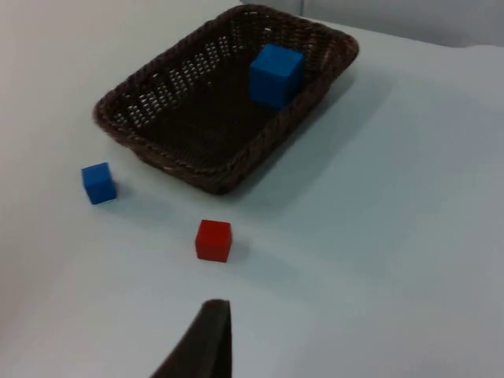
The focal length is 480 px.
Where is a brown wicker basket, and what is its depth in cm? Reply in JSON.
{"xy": [184, 113], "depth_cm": 59.9}
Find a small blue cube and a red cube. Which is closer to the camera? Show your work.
Small blue cube: at (97, 177), depth ~ 50.7 cm
Red cube: at (214, 238), depth ~ 45.1 cm
Compare the depths: 45.1 < 50.7
Answer: red cube
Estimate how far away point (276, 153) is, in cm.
56.5
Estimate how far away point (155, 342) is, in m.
0.416
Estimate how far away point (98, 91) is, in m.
0.658
